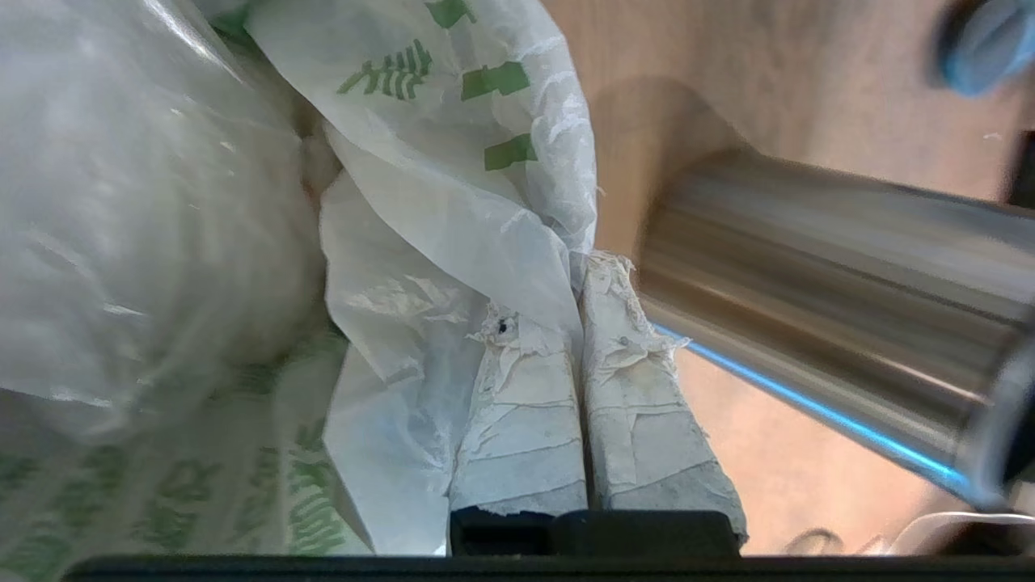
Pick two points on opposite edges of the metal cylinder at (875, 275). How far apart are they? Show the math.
True span ≈ 19.7 cm
Edge pixels: (802, 410), (922, 191)
Span in the image = √((922 − 802)² + (410 − 191)²) = 250 px
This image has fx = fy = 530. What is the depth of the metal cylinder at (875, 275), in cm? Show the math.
Depth = focal length × true span ÷ span in the image = 530 × 19.7 ÷ 250 = 41.8 cm
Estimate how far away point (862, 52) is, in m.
0.584
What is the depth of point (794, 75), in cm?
54.5
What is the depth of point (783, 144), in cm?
57.1
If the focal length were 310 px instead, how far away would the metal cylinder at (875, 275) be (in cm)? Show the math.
Depth = focal length × true span ÷ span in the image = 310 × 19.7 ÷ 250 = 24.4 cm
